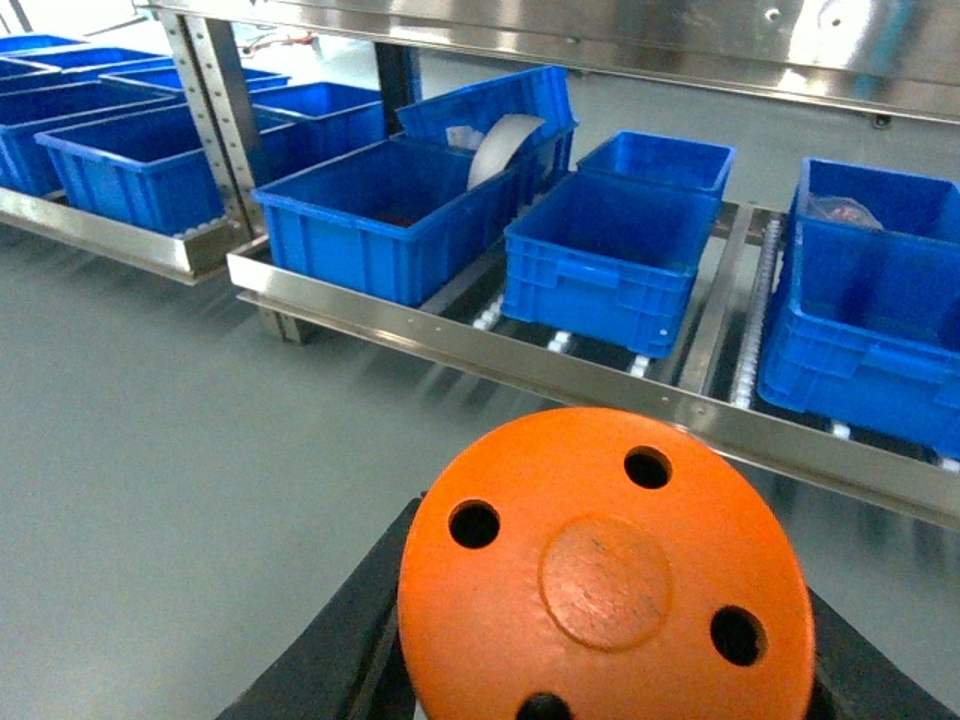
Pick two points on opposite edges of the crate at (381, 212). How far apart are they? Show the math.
Real size ≈ 45.6 cm
Edges: (278, 182), (488, 244)
Size in pixels = √((488 - 278)² + (244 - 182)²) = 219 px
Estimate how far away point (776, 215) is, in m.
1.665
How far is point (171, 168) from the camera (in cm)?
129.2
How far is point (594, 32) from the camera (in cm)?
66.4
